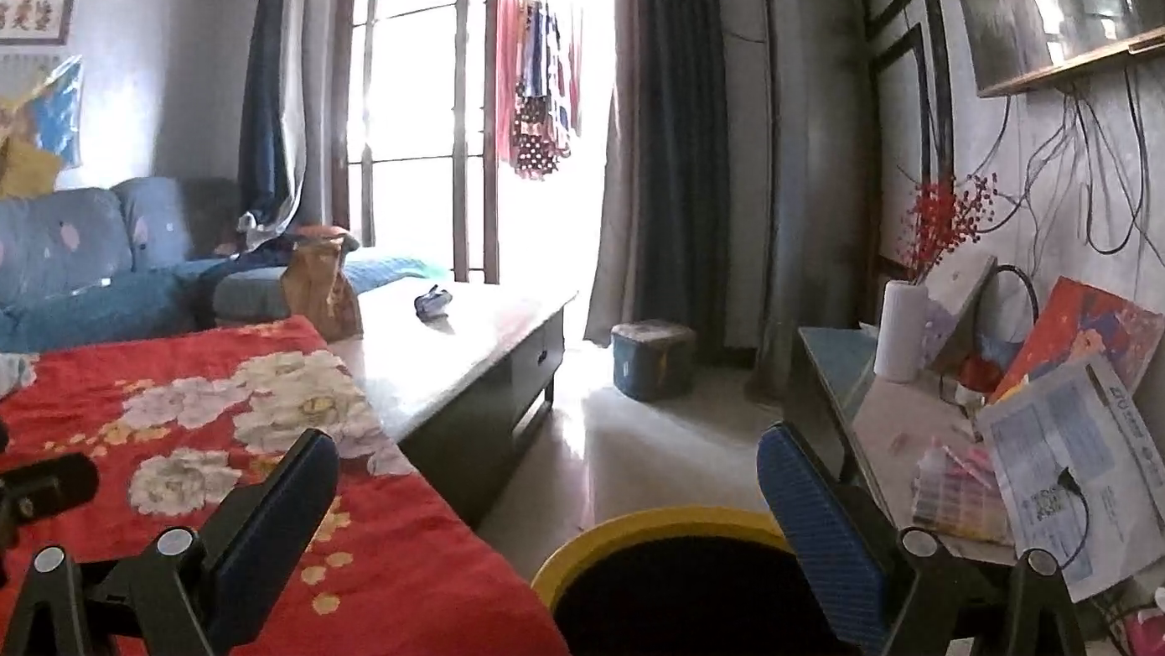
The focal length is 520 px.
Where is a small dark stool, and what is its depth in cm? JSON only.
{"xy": [651, 357], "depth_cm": 184.7}
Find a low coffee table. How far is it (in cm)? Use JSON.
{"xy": [475, 341], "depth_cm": 123.4}
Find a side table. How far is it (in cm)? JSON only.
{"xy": [919, 433], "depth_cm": 63.4}
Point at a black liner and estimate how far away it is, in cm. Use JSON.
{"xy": [697, 642], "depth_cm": 38.5}
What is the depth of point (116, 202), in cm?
212.9
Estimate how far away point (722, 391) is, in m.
1.912
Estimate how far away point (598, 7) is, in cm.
261.2
